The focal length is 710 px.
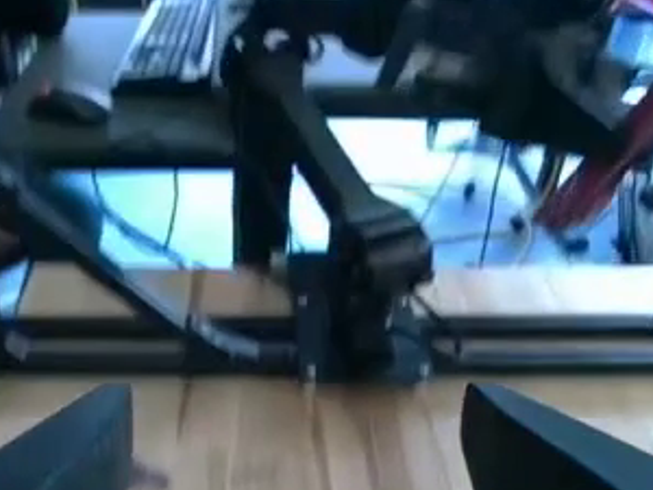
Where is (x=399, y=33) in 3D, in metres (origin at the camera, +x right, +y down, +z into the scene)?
(0.037, -0.113, 0.393)

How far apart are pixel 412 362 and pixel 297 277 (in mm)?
173

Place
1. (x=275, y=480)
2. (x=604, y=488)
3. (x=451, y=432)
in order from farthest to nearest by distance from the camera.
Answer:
1. (x=451, y=432)
2. (x=275, y=480)
3. (x=604, y=488)

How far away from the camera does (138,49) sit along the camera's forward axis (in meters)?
1.19

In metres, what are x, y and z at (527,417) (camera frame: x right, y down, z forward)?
(0.026, 0.022, 0.093)

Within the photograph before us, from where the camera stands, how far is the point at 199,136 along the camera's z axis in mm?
989

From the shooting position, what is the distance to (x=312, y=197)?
0.67 m

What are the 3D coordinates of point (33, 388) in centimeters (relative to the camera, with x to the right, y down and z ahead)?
(-27.9, 13.7, 63.7)

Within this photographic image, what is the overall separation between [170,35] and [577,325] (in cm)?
84.8

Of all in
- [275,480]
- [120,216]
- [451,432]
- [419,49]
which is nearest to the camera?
[419,49]

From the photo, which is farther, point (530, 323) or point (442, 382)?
point (530, 323)

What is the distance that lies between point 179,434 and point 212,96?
0.62 metres

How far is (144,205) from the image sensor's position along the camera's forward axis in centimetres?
98.1

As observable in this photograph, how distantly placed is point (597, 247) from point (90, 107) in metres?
1.95

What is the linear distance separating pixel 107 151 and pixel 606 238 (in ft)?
6.34

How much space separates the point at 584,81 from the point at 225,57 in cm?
43.7

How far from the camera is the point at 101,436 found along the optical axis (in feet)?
0.27

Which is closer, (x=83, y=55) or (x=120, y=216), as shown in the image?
(x=120, y=216)

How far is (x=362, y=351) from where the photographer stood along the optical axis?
67.2 cm

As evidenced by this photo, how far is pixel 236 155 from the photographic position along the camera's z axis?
98.0 cm

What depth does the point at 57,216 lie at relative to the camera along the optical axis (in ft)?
1.88

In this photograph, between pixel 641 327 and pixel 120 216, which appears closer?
pixel 641 327

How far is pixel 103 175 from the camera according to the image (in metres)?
0.96
